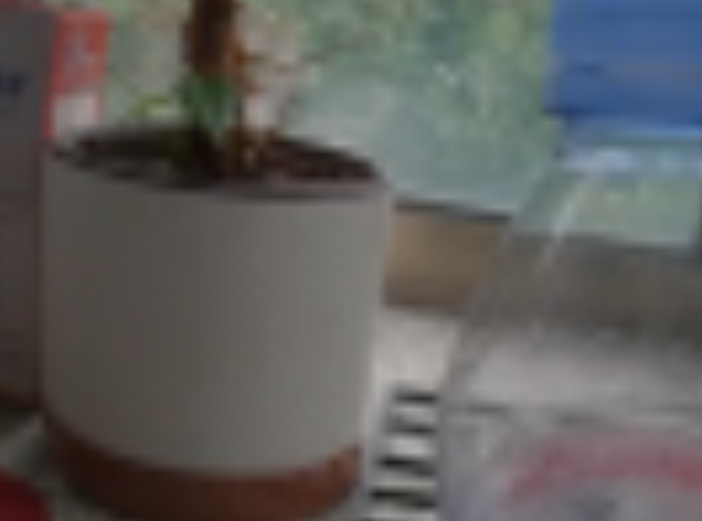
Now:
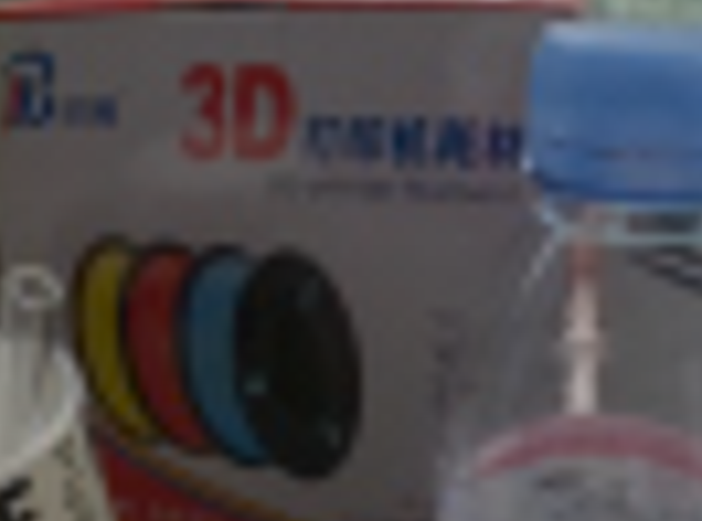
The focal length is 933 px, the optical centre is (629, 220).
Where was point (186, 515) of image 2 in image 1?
out of view
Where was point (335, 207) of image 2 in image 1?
out of view
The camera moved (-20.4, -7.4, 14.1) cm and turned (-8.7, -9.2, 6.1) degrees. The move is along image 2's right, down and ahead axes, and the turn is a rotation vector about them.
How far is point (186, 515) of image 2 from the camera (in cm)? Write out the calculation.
Match in image 1: out of view, so can't triangulate
Depth by eye: about 30.7 cm
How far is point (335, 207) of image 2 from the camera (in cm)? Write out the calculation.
Match in image 1: out of view, so can't triangulate
Depth by eye: about 26.5 cm
